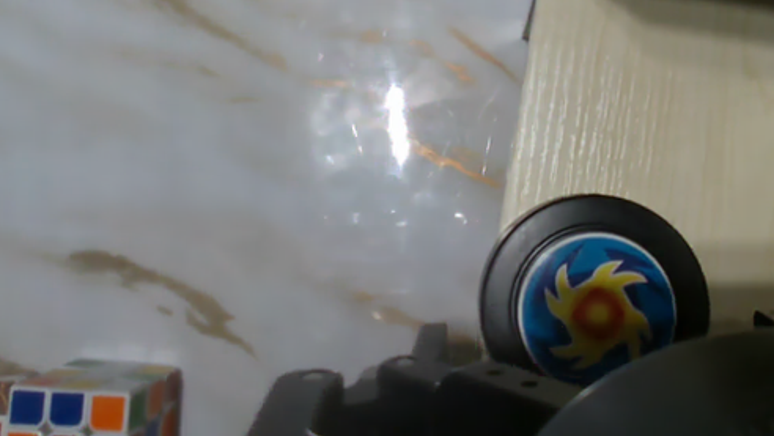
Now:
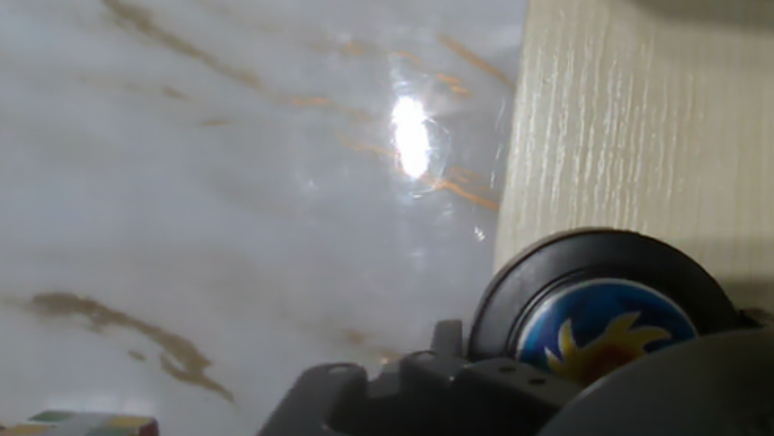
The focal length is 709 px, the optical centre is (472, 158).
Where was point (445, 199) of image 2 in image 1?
[448, 175]
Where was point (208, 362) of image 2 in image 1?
[230, 317]
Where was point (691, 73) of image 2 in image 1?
[670, 70]
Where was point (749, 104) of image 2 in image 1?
[717, 98]
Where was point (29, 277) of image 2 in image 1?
[66, 233]
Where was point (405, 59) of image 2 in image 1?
[417, 48]
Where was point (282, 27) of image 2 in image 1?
[305, 15]
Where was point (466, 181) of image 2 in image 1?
[466, 160]
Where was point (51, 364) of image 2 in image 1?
[84, 312]
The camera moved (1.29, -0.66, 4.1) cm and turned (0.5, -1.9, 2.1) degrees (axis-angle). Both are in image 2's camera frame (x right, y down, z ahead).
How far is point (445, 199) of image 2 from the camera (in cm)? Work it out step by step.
Same point in image 1: (448, 175)
Lens distortion: small
Without the rotation = (448, 175) rotated by (-0.5, 1.9, -2.1) degrees = (472, 182)
Parallax in x = 472 - 445 = 27 px
Pixels from centre = 472 - 472 = 0 px
Depth = (focal length * move right - pixels from centre * move ahead) / parallax = (709 * 1.29 - 0 * 4.1) / 27 = (914.61 - 0) / 27 = 914.61 / 27 = 33.9 cm
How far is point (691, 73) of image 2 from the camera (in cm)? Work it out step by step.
Same point in image 1: (670, 70)
Lens distortion: small
Without the rotation = (670, 70) rotated by (-0.5, 1.9, -2.1) degrees = (692, 68)
Parallax in y = 68 - 73 = -5 px, too small to triangulate
Estimated depth ~ 21.6 cm
